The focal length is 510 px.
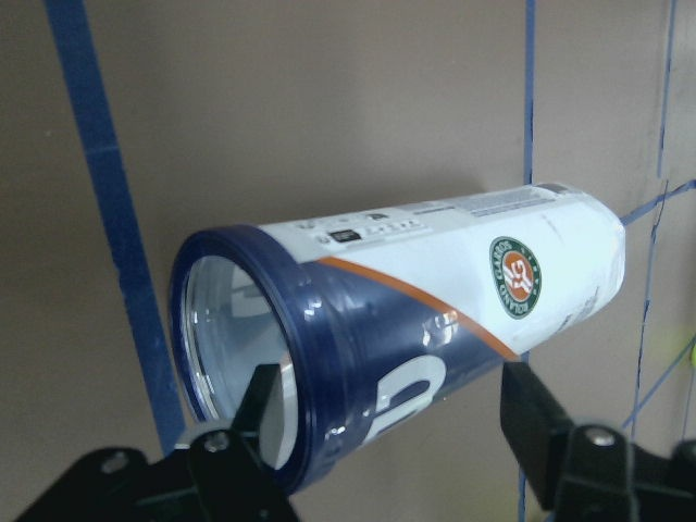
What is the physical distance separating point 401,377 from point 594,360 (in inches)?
14.80

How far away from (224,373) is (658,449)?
71.2 centimetres

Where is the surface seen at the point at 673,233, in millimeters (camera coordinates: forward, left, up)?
(546, -341, 28)

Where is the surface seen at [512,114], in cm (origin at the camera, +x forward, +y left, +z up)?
(29.1, -8.9, 8.3)

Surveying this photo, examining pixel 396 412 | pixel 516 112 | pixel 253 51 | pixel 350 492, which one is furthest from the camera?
pixel 516 112

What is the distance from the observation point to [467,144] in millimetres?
267

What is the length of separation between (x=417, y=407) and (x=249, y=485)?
75 mm

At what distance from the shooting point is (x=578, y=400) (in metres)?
0.44

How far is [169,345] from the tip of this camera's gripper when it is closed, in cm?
7.7

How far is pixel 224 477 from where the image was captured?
0.09 m

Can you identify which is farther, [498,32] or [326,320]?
[498,32]

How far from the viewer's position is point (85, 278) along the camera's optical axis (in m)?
0.15

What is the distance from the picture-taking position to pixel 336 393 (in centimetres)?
12.2

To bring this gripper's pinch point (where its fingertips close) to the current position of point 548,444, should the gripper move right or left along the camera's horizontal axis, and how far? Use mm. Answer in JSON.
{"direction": "right", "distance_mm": 31}

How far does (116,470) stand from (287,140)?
0.13 metres

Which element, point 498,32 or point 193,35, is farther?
point 498,32

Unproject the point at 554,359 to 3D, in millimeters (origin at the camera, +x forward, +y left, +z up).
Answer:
(391, -152, -77)

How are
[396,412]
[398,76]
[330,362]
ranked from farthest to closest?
[398,76], [396,412], [330,362]

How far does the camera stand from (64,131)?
14.0cm

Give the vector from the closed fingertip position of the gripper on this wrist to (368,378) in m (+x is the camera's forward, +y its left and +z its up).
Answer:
(-0.030, 0.009, 0.008)

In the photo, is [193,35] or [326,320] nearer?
[326,320]

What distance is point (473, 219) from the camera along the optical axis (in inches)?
7.24

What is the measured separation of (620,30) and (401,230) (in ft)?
1.04

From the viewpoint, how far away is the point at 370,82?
21.4 cm

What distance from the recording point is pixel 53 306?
0.15 m

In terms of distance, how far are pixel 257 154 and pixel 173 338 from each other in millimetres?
70

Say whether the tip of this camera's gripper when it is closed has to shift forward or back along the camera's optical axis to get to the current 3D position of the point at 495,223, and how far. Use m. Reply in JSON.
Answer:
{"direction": "forward", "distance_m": 0.028}
